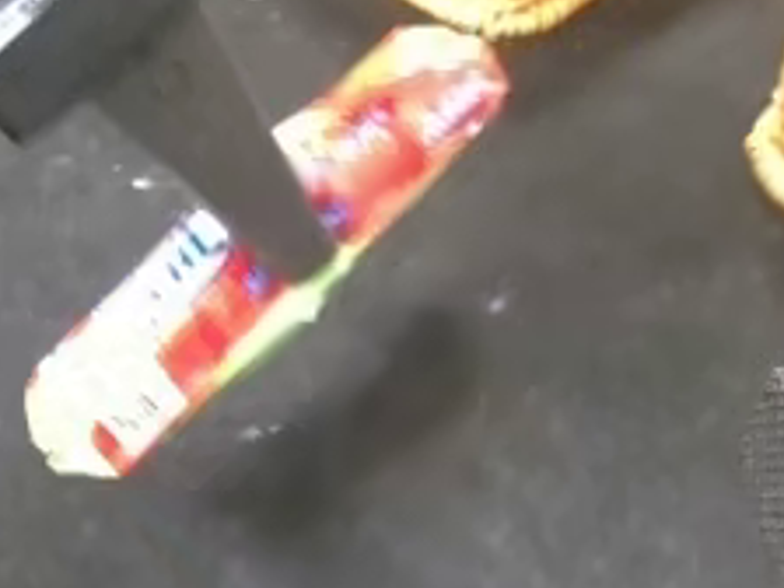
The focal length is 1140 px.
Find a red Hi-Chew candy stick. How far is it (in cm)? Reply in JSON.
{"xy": [197, 313], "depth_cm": 23.4}
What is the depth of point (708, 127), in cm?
32.7
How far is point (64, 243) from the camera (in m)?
0.342
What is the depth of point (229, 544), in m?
0.281
